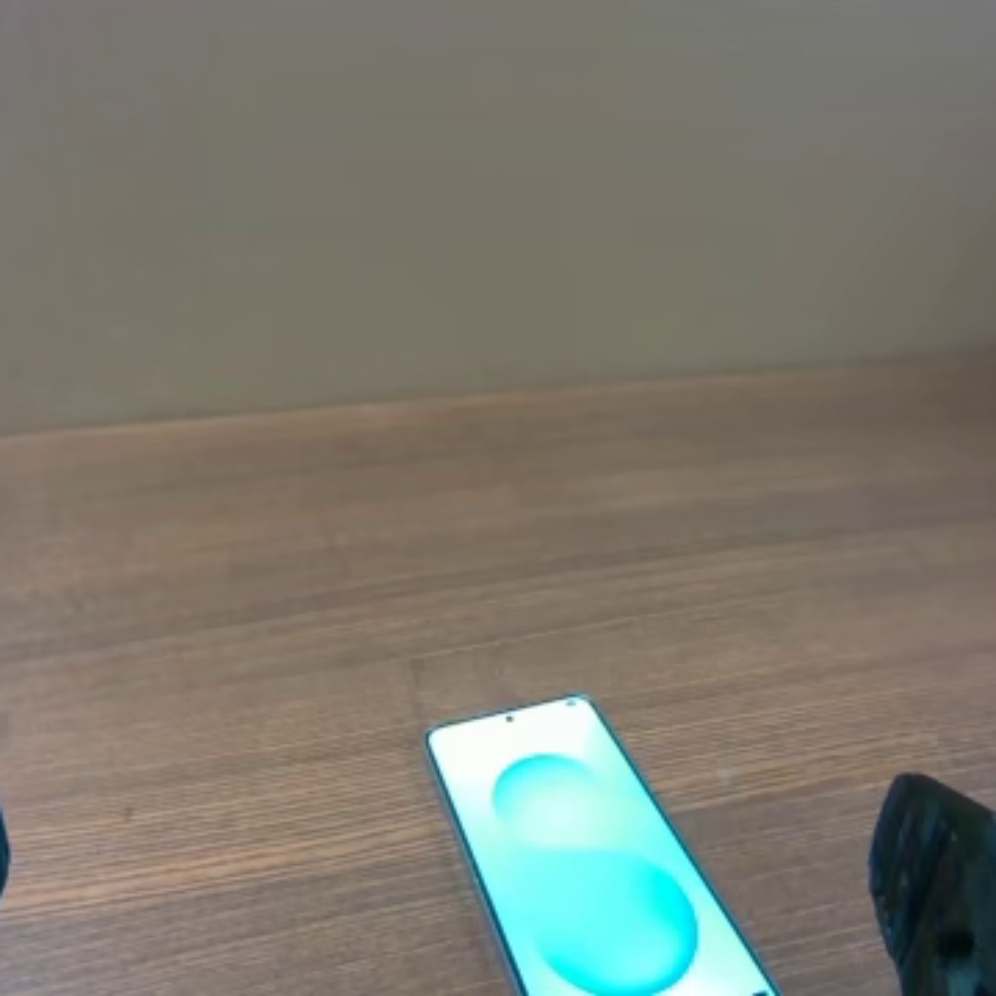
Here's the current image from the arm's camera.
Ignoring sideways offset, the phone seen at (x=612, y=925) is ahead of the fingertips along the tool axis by 11.5 cm.
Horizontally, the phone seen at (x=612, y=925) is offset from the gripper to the right.
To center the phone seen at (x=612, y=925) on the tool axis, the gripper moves 4.9 cm to the right and 16.2 cm down.
